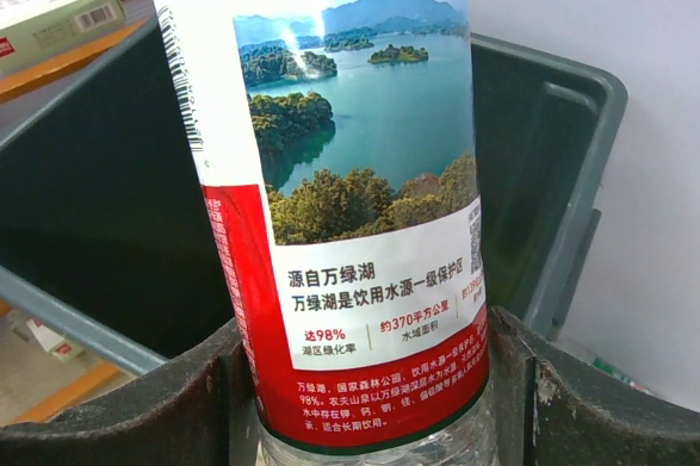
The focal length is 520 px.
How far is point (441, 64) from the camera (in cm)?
8.9
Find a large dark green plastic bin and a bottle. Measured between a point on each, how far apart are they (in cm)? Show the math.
Large dark green plastic bin: pixel (63, 218), depth ≈ 33.1 cm
Bottle: pixel (320, 60), depth ≈ 8.1 cm
Difference in the image plane ≈ 19.8 cm
Depth difference = 33.1 - 8.1 = 25.0 cm
Total distance = √(difference in the image plane² + depth difference²) = √(19.8² + 25.0²) = 31.9 cm
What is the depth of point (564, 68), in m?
0.305
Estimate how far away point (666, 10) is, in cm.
27.7
